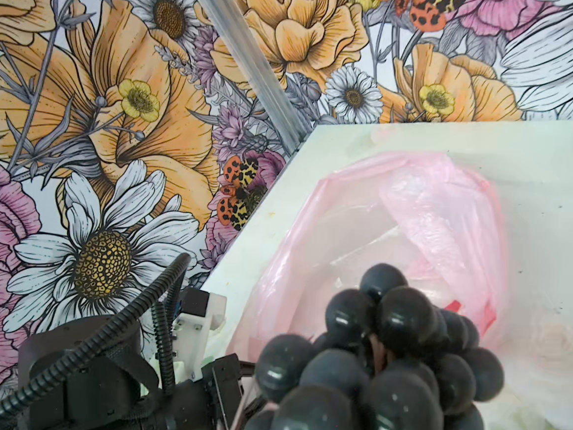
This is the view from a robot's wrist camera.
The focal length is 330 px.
[INFO] camera depth of the point at [53, 320] (centimeters): 56
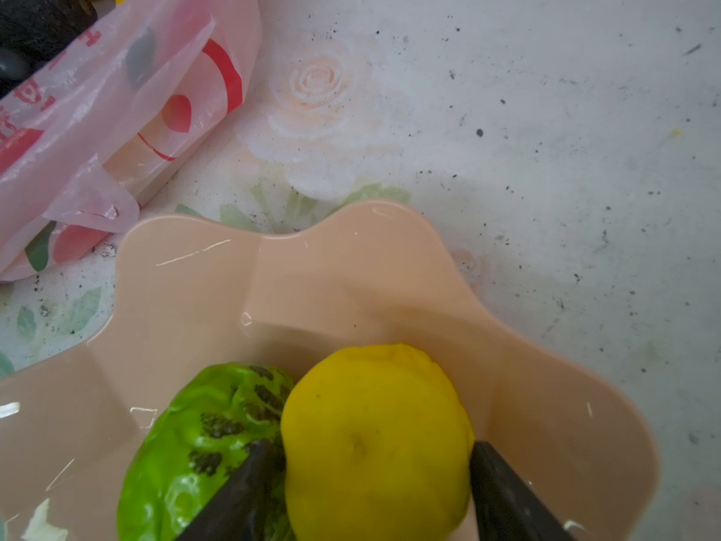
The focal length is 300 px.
[INFO] camera depth of the point at [281, 104] (centimeters): 21
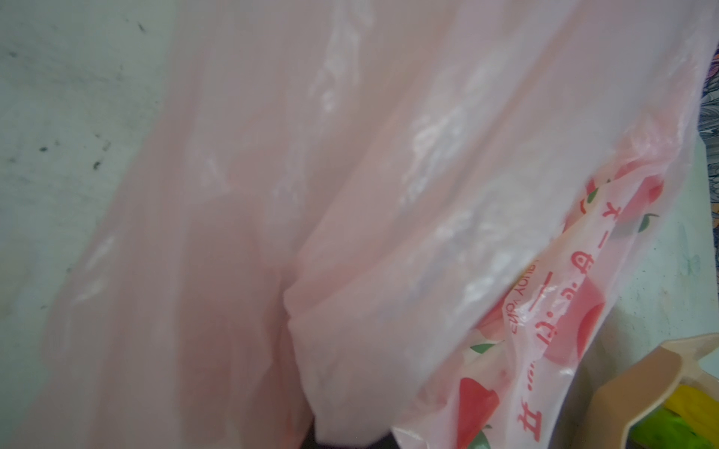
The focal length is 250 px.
[INFO] camera depth of the point at [129, 209] (centimeters): 10
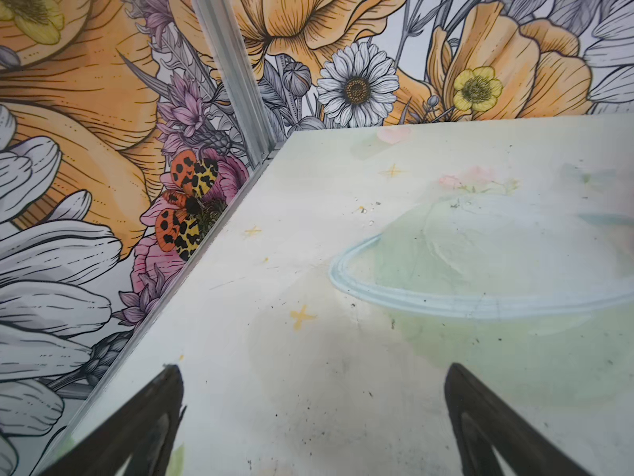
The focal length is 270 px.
[INFO] camera depth of the point at [25, 348] (centimeters): 24
